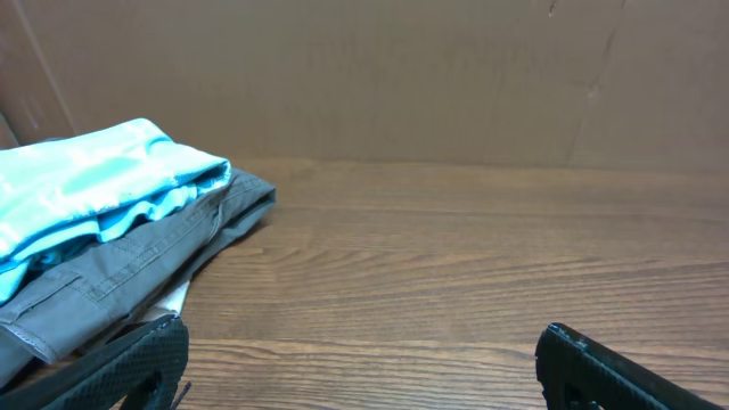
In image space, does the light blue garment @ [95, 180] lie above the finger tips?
yes
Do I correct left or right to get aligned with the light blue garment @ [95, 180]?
left
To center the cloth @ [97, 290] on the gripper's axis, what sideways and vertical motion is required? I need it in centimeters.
18.5 to the left / 9.1 down
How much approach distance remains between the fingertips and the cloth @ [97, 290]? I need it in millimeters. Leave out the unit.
130
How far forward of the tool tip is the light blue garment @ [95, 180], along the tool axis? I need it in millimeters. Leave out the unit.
223
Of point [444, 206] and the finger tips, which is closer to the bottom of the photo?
the finger tips
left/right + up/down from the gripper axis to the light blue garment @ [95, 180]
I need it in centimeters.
23.4 to the left / 4.7 down
